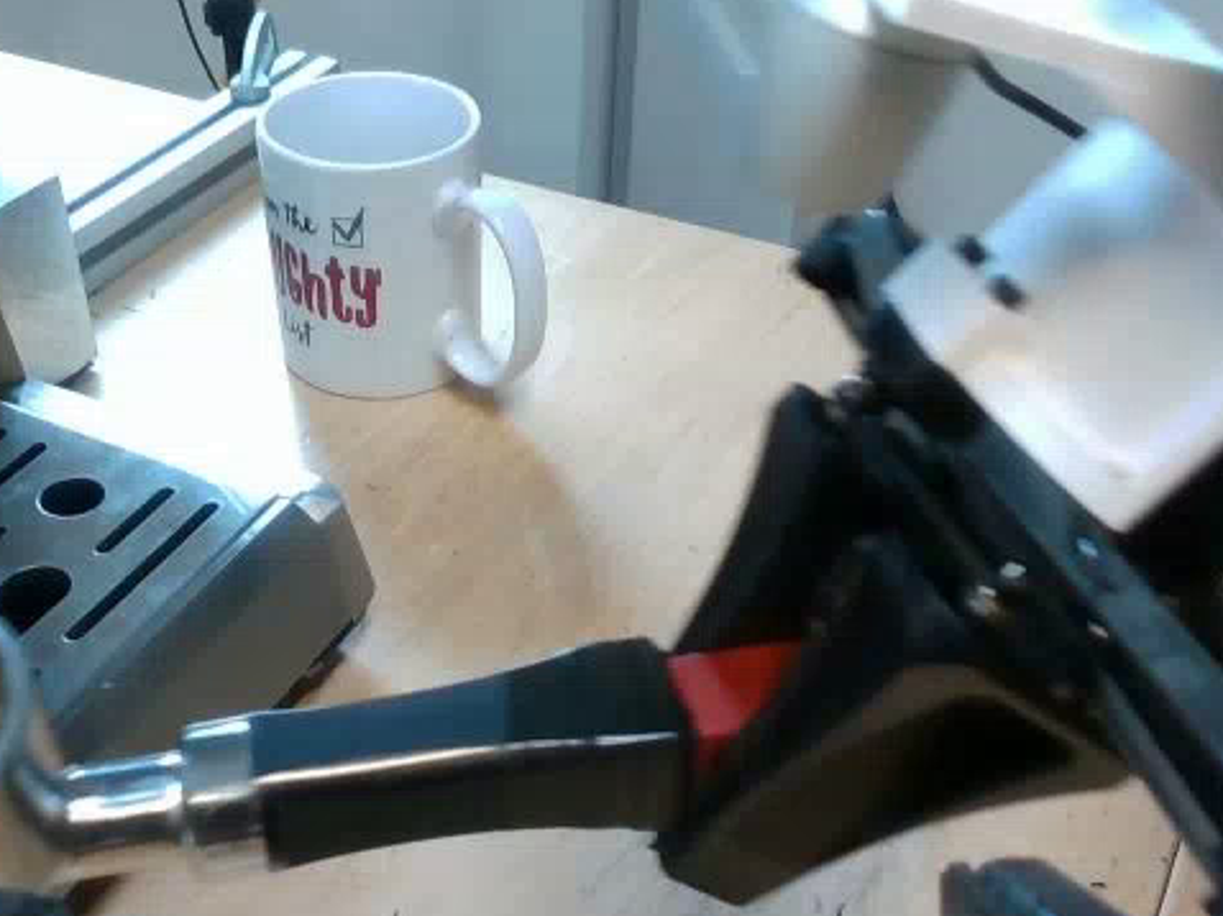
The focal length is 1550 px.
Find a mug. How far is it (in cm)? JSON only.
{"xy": [346, 249], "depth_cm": 55.3}
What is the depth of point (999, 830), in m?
0.436
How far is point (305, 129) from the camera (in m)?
0.588
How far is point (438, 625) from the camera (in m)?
0.501
